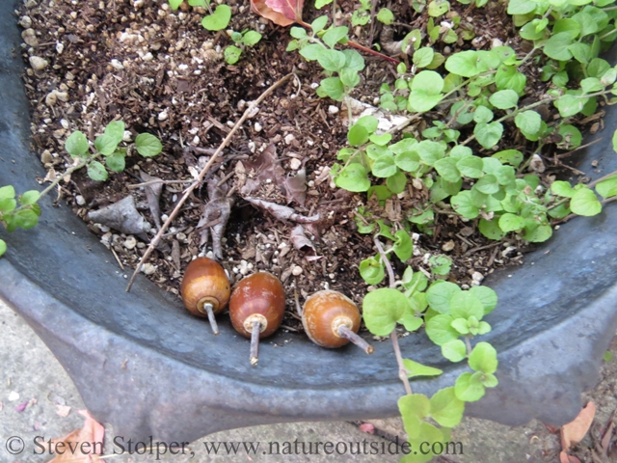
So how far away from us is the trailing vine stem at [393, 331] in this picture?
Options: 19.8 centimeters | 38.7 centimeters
19.8 centimeters
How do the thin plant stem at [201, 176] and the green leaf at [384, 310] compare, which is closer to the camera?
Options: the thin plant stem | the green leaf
the green leaf
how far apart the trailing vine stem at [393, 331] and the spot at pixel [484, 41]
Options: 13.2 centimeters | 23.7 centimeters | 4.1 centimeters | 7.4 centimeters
13.2 centimeters
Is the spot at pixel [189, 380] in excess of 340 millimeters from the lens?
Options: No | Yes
No
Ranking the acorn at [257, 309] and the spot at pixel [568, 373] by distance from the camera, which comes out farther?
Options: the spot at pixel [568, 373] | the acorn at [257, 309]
the acorn at [257, 309]
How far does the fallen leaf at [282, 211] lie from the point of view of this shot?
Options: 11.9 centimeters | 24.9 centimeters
24.9 centimeters
